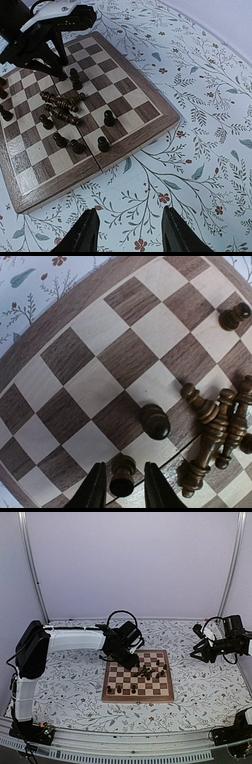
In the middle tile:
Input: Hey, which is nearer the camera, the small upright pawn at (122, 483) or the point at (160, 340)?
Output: The small upright pawn at (122, 483)
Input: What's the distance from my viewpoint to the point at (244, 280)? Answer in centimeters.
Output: 11.7 centimeters
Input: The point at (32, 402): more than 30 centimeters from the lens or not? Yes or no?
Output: No
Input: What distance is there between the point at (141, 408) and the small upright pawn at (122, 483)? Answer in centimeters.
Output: 4.9 centimeters
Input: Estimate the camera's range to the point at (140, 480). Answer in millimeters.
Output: 116 millimeters
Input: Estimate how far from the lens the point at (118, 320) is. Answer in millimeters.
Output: 119 millimeters
